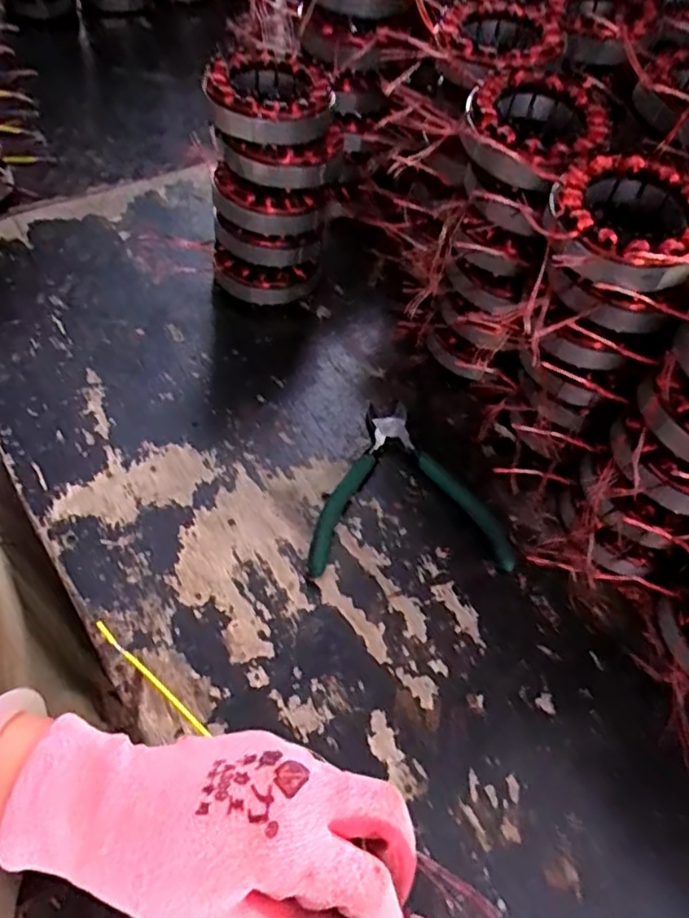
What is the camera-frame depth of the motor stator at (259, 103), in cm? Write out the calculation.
Edge pixels: (203, 93), (333, 93)
True size across the view ≈ 9.0 cm
Size in the image = 333 − 203 = 130 px
Focal length ≈ 630 px
Distance = focal length × true size ÷ size in the image = 630 × 9.0 ÷ 130 = 43.6 cm
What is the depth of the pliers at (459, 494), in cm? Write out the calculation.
Edge pixels: (307, 554), (514, 554)
True size across the view ≈ 14.5 cm
Size in the image = 514 − 307 = 207 px
Distance = focal length × true size ÷ size in the image = 630 × 14.5 ÷ 207 = 44.1 cm
